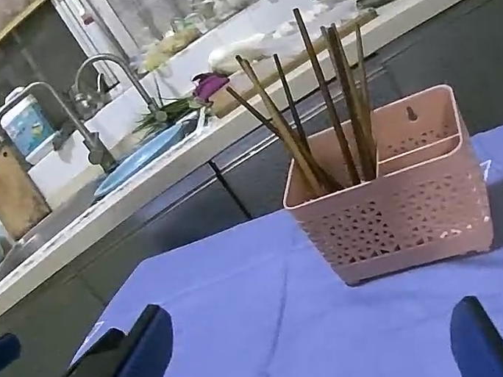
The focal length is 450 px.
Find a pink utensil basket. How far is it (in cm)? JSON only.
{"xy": [423, 210], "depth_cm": 35.4}
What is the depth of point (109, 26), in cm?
127.7
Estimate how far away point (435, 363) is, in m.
0.306
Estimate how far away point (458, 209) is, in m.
0.346
